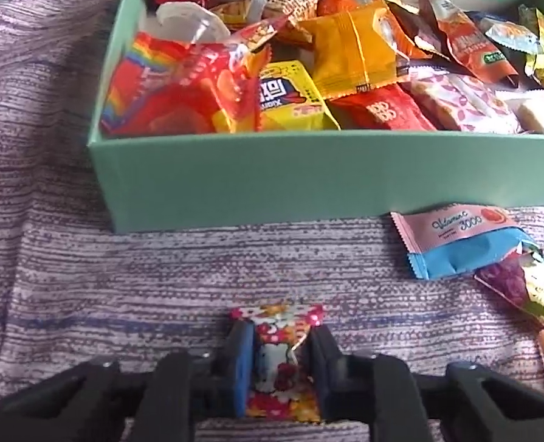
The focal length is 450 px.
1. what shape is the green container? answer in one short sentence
it looks like a rectangular box with an open top.
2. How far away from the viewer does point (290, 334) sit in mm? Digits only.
150
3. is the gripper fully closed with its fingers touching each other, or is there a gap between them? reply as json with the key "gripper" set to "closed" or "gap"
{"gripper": "gap"}
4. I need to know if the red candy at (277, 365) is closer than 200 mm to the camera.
Yes.
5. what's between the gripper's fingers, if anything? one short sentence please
there's a small candy in a colorful patterned wrapper between the fingers.
